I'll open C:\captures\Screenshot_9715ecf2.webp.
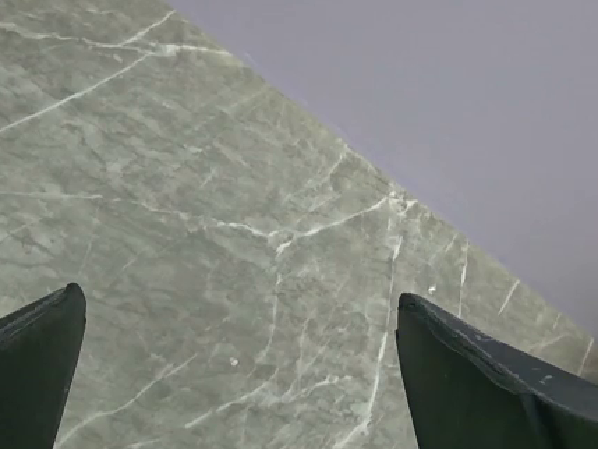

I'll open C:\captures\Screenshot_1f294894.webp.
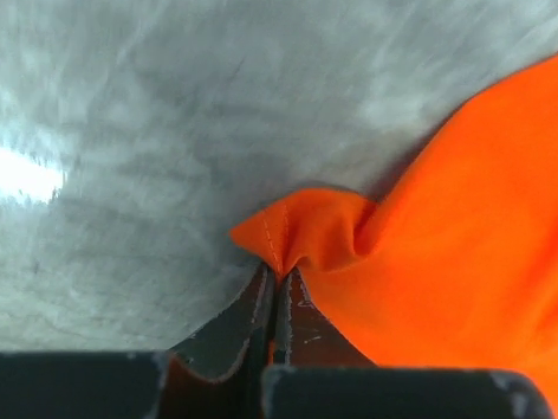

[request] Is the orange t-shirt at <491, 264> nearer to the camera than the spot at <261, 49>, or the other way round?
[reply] The spot at <261, 49>
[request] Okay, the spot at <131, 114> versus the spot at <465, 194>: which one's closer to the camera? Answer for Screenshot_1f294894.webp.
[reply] The spot at <131, 114>
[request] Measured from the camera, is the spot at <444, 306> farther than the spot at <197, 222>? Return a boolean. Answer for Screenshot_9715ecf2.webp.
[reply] True
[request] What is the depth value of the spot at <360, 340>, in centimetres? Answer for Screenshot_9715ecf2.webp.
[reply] 53.4 cm
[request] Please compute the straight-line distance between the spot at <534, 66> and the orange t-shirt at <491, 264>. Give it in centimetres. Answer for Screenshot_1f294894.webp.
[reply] 7.4 cm
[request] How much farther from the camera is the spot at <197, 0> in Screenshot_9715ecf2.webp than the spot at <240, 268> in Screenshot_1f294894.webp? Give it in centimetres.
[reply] 36.8 cm
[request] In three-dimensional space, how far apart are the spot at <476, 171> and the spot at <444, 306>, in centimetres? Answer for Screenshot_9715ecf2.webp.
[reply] 15.0 cm
